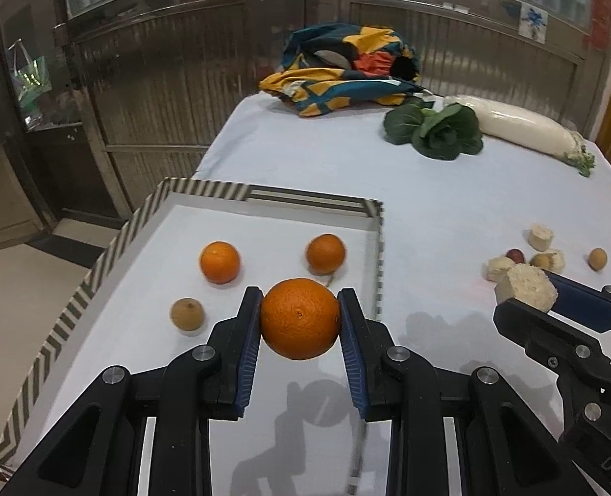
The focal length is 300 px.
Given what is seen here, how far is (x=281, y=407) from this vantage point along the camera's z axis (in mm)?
177

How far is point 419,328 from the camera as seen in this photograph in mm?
217

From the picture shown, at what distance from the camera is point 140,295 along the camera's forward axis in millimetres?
231

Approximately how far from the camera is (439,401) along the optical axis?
0.062 meters

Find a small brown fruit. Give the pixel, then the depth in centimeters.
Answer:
[187,313], 20.2 centimeters

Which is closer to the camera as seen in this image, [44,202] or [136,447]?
[136,447]

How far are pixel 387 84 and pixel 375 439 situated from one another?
51.1 cm

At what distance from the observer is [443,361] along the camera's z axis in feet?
0.645

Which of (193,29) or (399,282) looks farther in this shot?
(193,29)

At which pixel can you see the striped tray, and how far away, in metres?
[204,191], 0.294 metres

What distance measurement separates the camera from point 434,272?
254 millimetres

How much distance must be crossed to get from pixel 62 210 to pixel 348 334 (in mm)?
2070

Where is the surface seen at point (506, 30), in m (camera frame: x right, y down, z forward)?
(0.458, -0.471, 0.426)

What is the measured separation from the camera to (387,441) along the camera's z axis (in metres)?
0.160

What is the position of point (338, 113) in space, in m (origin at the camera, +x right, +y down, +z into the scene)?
(0.058, -0.229, 0.480)

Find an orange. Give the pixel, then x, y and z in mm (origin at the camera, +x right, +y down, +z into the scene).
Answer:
(300, 325), at (-2, 27, 103)

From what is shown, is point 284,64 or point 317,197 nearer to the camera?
point 317,197

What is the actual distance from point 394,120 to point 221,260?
32.7 cm

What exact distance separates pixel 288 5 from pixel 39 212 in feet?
5.843

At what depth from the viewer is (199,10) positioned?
1.710ft
